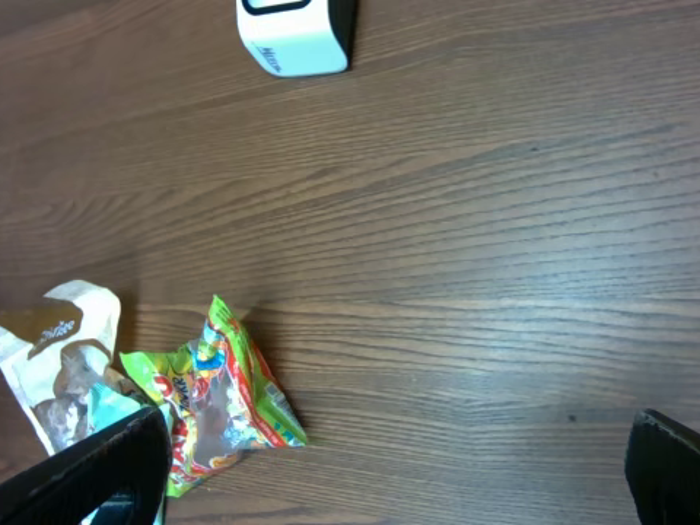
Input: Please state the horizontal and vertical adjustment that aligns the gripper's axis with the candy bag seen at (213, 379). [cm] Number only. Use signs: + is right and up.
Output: [-14.5, -17.0]
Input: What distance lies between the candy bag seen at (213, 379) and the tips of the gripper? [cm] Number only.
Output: 31.8
